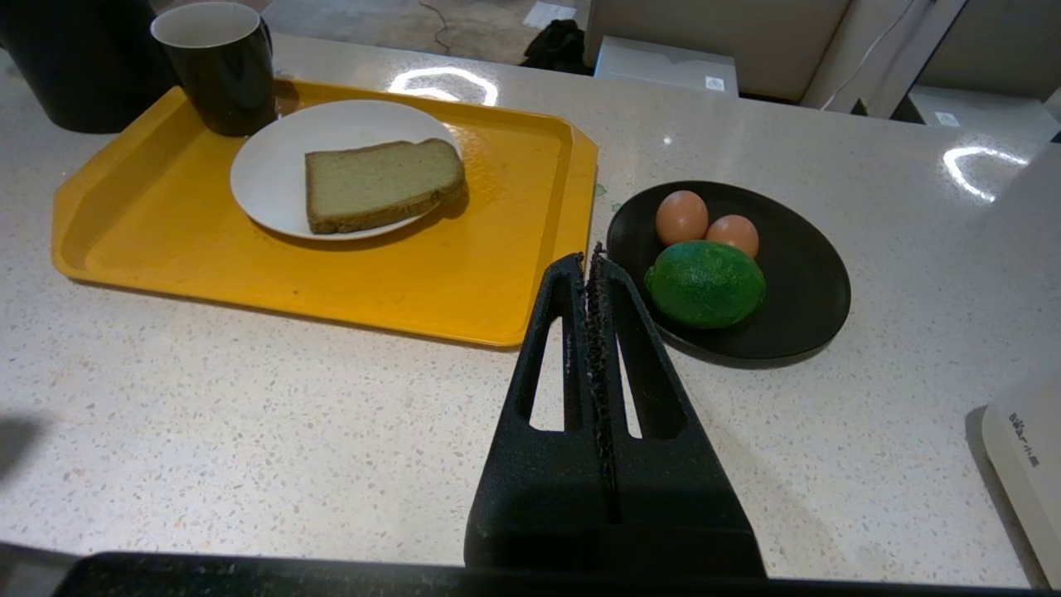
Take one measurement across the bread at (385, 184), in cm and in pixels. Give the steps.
True size ≈ 13.3 cm
Opposite edges: (306, 195), (464, 175)
Size in pixels = √((464 − 306)² + (195 − 175)²) = 159 px
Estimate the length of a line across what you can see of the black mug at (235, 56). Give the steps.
True size ≈ 9.1 cm
Opposite edges: (182, 87), (269, 37)
Size in pixels = √((269 − 182)² + (87 − 37)²) = 100 px
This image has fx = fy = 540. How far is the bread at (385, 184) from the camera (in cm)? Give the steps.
Depth = focal length × true size / size in pixels = 540 × 13.3 / 159 = 45.2 cm
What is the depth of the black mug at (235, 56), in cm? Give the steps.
Depth = focal length × true size / size in pixels = 540 × 9.1 / 100 = 49.1 cm
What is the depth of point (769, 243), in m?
0.48
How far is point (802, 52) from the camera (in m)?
1.97
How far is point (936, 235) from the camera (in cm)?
51.1
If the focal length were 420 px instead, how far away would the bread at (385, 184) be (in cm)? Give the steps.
Depth = focal length × true size / size in pixels = 420 × 13.3 / 159 = 35.1 cm
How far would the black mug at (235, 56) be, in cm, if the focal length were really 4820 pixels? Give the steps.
Depth = focal length × true size / size in pixels = 4820 × 9.1 / 100 = 438.6 cm
